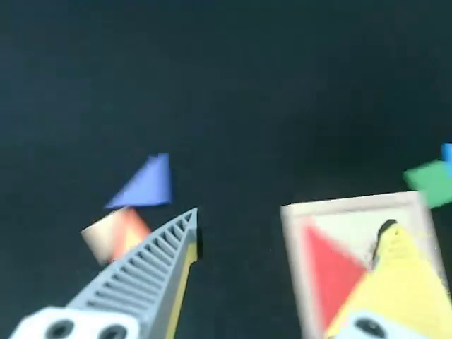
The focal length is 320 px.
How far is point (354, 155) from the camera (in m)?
0.30
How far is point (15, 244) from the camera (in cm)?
28.5
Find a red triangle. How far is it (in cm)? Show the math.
Position in the image: (336, 272)
Endpoints: (313, 278), (365, 269)
Size in the image = √((365 - 313)² + (278 - 269)²) = 53 px
True size ≈ 4.5 cm
Depth = focal length · true size / size in the image = 320 · 4.5 / 53 = 27.2 cm
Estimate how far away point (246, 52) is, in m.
0.32
